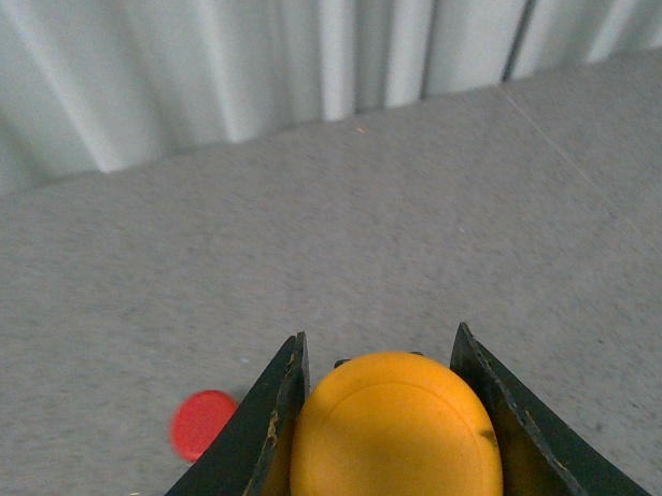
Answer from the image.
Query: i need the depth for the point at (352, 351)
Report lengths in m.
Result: 0.338m
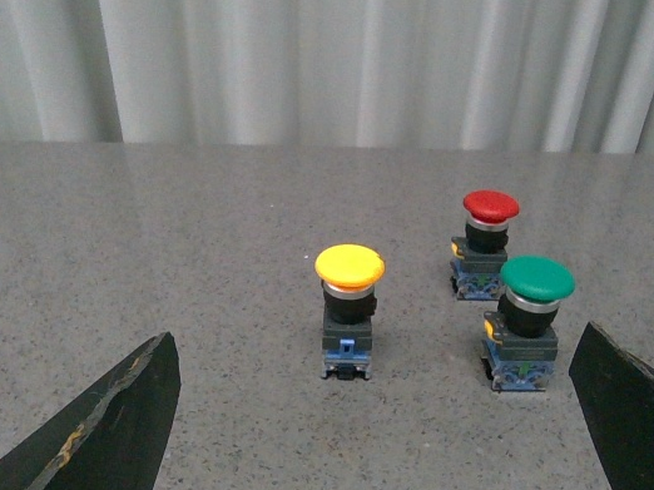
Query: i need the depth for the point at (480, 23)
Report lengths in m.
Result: 0.599m
